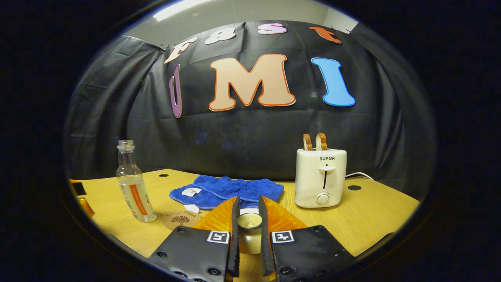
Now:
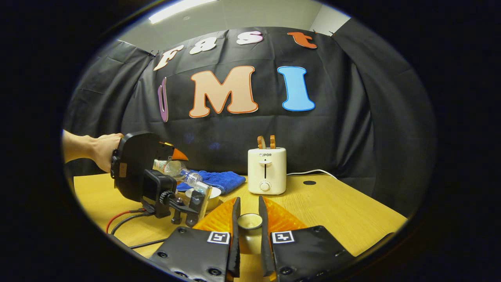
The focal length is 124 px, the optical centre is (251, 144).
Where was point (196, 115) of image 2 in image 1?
[218, 108]
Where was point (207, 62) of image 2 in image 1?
[227, 50]
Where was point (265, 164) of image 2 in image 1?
[326, 171]
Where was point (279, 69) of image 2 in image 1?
[313, 60]
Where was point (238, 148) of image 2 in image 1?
[272, 148]
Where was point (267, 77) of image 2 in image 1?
[301, 68]
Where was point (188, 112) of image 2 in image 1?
[207, 105]
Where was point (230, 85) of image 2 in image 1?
[260, 74]
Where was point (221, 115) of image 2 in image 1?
[250, 108]
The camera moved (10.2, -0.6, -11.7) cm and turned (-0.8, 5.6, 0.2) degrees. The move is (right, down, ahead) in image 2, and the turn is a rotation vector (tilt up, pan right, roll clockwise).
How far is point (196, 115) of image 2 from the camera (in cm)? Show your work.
Match in image 1: (218, 108)
Lens distortion: too large to triangulate
Depth by eye ≈ 60.5 cm
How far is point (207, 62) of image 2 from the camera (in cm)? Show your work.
Match in image 1: (227, 50)
Lens distortion: too large to triangulate
Depth by eye ≈ 58.5 cm
